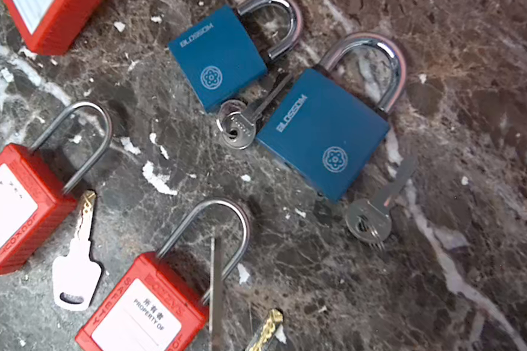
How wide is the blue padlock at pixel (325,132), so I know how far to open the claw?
4.3 cm
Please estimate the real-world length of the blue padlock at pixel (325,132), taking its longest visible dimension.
6.9 cm
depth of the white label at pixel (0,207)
18.8 cm
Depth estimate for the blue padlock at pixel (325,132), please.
17.4 cm
